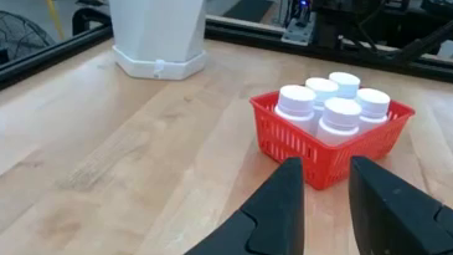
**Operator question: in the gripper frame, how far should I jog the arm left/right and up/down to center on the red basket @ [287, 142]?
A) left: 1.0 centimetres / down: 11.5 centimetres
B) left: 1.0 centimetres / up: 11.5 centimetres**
A

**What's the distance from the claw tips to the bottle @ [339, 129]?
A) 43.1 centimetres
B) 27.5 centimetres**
B

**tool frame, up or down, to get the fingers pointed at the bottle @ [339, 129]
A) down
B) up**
A

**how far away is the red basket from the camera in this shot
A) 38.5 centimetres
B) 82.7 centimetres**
A

